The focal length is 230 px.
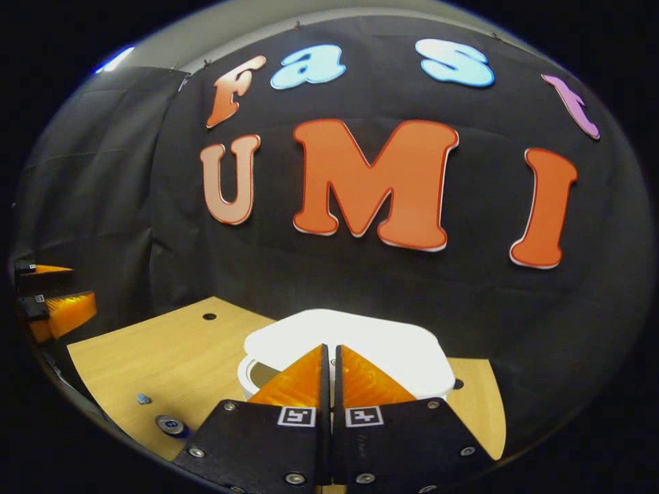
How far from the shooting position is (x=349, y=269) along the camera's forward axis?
1.707 feet

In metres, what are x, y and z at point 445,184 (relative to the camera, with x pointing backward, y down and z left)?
(-0.377, -0.143, -0.229)

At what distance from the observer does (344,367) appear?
11.3 cm

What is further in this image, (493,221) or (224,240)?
(224,240)

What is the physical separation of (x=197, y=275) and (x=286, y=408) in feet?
2.87

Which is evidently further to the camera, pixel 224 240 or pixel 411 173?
pixel 224 240

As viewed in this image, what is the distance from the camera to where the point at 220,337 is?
528mm

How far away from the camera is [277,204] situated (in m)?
0.56

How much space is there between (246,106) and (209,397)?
0.88 metres

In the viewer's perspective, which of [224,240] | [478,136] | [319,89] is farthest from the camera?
[224,240]

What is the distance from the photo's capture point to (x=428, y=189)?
0.39 meters

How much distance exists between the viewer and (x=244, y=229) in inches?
24.85

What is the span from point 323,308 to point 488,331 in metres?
0.46

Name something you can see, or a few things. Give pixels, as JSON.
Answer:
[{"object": "scrap", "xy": [143, 398]}, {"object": "bin", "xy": [355, 339]}, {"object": "can", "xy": [171, 425]}]

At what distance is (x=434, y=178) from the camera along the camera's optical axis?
381 mm

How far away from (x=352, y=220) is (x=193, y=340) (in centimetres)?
56.8

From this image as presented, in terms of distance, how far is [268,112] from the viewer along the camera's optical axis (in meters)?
0.49

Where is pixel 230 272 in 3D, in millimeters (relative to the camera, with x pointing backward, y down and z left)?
(-711, 98, 345)
